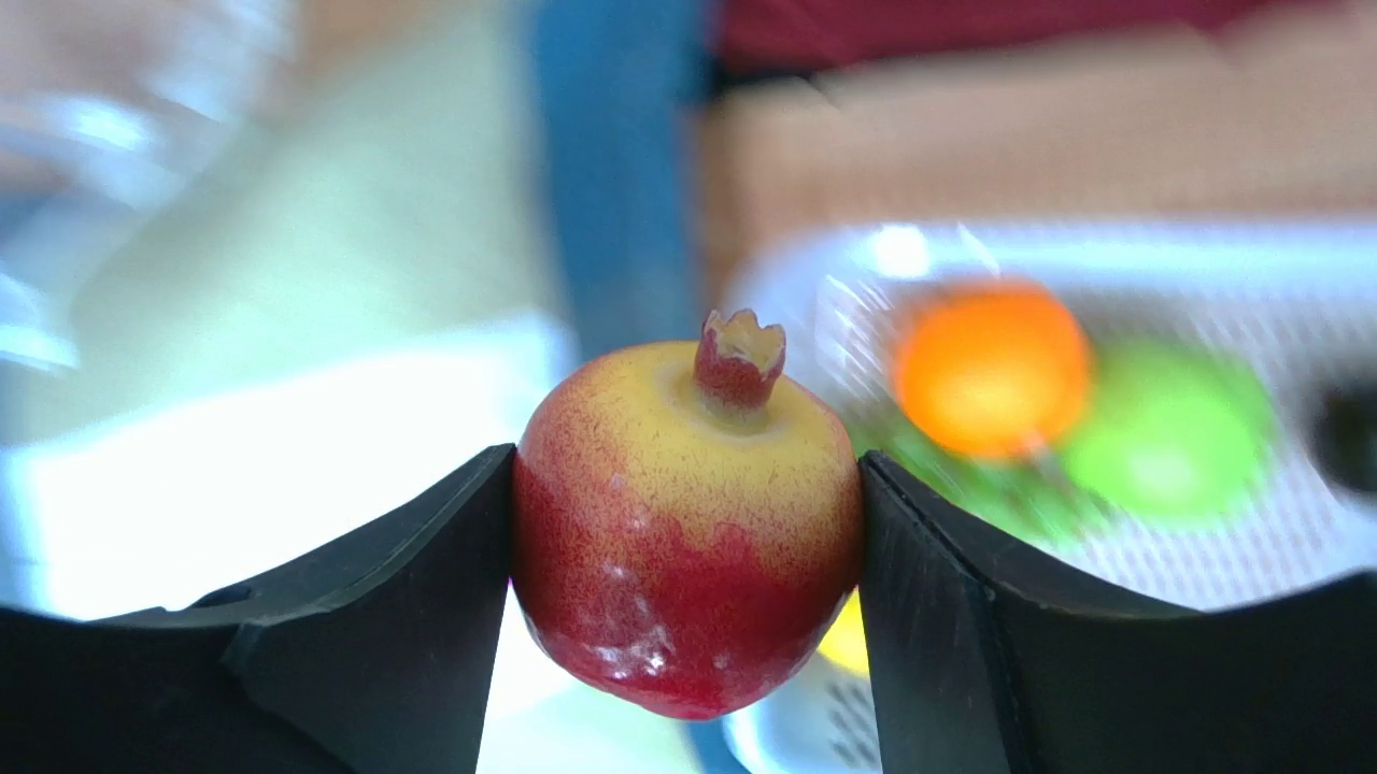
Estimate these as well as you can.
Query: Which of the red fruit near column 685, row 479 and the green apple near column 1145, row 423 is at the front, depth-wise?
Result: the red fruit
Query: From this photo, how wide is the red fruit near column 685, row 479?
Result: about 67 mm
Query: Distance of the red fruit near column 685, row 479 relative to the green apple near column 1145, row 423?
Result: about 246 mm
